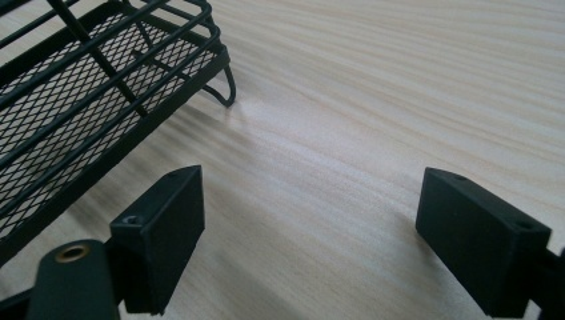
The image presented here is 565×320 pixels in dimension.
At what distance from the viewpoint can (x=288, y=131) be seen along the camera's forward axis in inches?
5.29

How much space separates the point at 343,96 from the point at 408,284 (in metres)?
0.09

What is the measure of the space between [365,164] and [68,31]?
15.0cm

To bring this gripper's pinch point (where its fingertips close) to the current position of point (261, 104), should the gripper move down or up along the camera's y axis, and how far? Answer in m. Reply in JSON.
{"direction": "up", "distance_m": 0.034}

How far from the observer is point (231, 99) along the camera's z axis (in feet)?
0.47

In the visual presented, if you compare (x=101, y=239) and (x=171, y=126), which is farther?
(x=171, y=126)

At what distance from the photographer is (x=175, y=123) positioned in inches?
5.66

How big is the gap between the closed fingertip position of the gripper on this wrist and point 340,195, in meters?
0.02

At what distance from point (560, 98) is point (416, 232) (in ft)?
0.32

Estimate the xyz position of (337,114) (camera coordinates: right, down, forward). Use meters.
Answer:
(0.026, -0.022, 0.137)

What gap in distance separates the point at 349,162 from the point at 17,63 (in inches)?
5.90

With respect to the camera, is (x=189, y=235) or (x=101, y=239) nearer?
(x=189, y=235)

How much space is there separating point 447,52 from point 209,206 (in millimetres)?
142

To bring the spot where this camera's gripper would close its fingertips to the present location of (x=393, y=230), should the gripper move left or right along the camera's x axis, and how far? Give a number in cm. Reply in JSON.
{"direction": "right", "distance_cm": 3.2}

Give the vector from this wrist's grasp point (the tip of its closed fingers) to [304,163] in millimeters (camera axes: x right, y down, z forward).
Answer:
(1, -5, 12)

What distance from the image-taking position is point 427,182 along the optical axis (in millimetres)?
85

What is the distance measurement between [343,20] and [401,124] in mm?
83

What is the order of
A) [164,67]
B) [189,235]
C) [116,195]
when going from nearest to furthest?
[189,235]
[116,195]
[164,67]

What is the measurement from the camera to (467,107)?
0.432 ft

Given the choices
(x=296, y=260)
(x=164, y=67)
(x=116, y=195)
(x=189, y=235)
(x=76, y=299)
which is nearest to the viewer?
(x=76, y=299)

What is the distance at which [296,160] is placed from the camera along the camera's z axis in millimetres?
126

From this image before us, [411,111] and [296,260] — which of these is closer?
[296,260]

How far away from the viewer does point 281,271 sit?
103mm

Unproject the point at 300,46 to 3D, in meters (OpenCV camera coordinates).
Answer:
(0.011, -0.065, 0.165)

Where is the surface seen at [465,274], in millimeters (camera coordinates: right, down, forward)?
(45, 28, 71)

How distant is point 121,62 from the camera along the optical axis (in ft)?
0.56

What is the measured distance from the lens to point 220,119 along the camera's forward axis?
0.14 metres
